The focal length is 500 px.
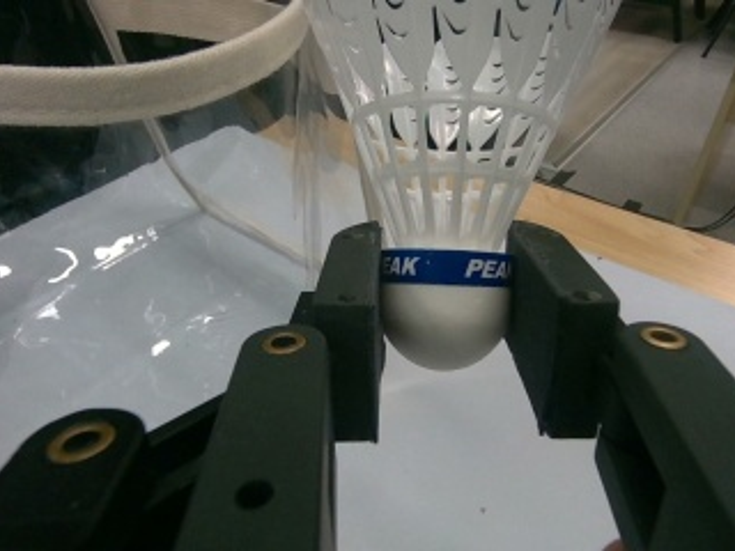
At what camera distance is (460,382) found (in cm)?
27.9

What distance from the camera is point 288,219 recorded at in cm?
39.5

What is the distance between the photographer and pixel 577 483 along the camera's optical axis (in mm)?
231

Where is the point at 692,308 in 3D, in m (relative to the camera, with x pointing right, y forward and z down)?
(0.208, 0.303, 0.021)

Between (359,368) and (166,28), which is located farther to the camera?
(166,28)

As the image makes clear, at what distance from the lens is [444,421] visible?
10.35 inches

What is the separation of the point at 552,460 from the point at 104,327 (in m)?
0.28

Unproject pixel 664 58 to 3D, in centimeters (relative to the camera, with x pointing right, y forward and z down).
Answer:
(153.0, 243.4, -111.8)

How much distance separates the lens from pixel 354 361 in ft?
0.26

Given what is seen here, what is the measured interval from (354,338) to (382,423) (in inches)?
7.87

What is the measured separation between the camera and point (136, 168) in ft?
1.53

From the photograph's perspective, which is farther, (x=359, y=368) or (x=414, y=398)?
(x=414, y=398)

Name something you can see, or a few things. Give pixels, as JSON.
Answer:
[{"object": "shuttlecock", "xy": [444, 173]}]

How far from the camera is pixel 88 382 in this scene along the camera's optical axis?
30.4 centimetres

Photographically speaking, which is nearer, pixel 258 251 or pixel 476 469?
pixel 476 469

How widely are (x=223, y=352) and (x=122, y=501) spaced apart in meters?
0.26

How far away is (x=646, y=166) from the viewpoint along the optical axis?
1.71 m

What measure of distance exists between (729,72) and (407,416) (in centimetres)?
286.5
